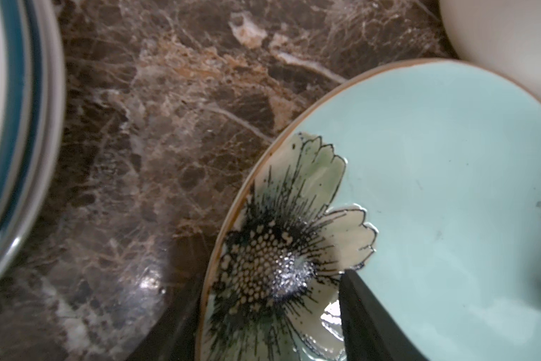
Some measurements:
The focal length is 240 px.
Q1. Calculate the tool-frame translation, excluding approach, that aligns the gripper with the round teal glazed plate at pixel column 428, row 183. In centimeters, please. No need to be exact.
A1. The gripper should go 7 cm right and 3 cm up.

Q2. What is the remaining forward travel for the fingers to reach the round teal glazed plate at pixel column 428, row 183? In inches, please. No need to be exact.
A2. Around 1 in forward.

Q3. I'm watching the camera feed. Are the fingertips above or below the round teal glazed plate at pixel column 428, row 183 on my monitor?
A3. The fingertips appear below the round teal glazed plate at pixel column 428, row 183 in the image.

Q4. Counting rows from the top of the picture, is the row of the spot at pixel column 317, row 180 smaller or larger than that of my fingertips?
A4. The row number is smaller for the spot at pixel column 317, row 180.

